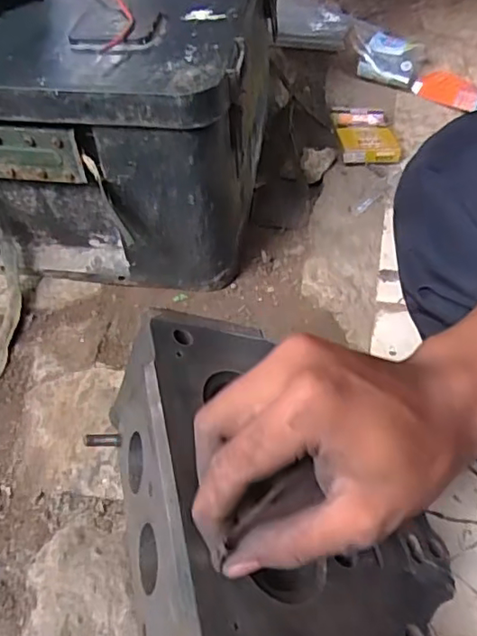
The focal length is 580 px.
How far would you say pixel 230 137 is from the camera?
49.4cm

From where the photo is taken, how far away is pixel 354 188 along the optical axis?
2.243ft

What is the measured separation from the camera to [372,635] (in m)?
0.279

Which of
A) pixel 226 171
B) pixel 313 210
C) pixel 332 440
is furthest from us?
pixel 313 210

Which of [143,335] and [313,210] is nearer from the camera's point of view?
[143,335]

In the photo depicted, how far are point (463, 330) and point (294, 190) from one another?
0.439 metres

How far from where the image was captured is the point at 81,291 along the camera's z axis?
60.7 cm

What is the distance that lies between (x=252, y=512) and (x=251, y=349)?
132 mm

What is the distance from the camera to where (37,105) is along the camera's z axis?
44.0cm

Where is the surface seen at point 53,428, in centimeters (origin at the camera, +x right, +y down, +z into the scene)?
(-15.7, 9.4, 48.6)

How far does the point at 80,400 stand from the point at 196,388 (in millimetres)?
207

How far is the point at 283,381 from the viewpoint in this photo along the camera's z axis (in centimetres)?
24.9

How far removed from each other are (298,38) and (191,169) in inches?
20.74

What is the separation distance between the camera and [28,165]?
0.497 m

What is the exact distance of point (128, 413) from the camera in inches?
13.65

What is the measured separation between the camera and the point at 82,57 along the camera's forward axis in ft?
1.512

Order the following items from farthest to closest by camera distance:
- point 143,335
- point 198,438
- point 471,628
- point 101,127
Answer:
point 101,127 → point 471,628 → point 143,335 → point 198,438

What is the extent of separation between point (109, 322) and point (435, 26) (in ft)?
2.474

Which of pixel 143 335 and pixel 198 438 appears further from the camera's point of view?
pixel 143 335

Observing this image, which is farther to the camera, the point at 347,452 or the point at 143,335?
the point at 143,335

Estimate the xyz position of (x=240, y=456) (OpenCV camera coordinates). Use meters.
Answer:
(0.000, 0.057, 0.239)

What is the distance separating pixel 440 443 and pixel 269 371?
3.13 inches

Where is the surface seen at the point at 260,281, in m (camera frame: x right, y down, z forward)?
(0.022, -0.037, 0.603)
